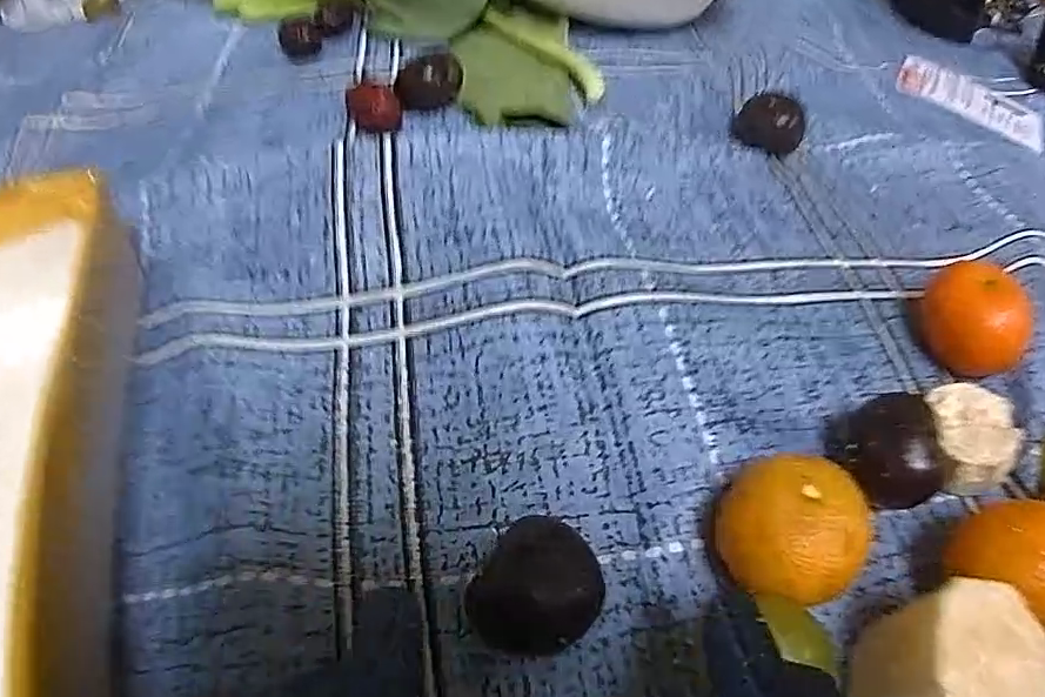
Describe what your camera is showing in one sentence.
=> Orange citrus fruits, dark round fruits, pale chunky pieces and some green leafy items are scattered on a patterned cloth, with a yellow-edged object at the left.
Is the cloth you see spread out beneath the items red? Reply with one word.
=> No
I'm curious how wide the dark round fruit near x=534, y=585 is. Report lengths in centimetres. Round it.
=> 3
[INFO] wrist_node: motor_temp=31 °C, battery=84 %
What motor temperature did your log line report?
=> The log reported a motor temperature of 31 °C.
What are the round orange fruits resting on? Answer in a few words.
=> A blue patterned cloth
